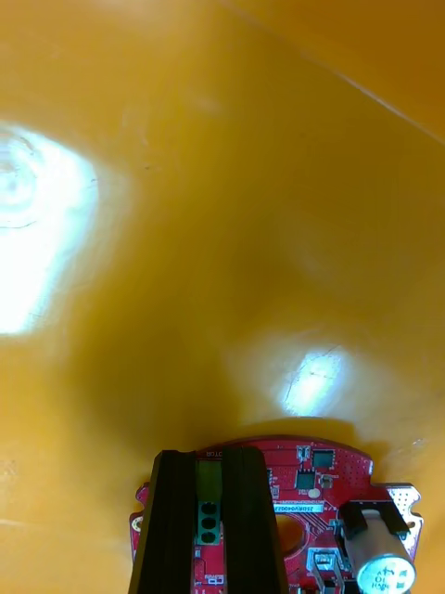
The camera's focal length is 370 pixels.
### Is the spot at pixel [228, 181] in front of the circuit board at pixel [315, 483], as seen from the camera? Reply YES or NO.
YES

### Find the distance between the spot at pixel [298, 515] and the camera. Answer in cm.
11.2 cm

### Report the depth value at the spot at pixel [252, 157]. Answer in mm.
76 mm

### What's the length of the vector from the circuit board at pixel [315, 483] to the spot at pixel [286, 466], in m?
0.011 m

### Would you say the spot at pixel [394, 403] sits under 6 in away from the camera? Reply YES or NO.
YES

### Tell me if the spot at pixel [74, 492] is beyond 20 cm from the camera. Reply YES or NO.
NO

